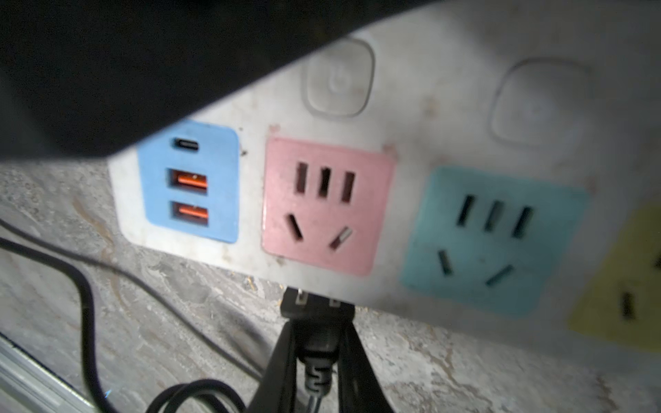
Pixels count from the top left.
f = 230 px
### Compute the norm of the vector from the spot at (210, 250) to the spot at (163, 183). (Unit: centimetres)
approx. 2.3 cm

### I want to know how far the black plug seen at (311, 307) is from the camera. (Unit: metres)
approx. 0.080 m

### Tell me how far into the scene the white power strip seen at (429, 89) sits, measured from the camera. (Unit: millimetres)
approx. 53 mm

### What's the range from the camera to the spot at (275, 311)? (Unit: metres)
approx. 0.119 m

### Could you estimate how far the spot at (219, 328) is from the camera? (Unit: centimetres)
approx. 13.1 cm

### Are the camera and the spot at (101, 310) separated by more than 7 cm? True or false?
true

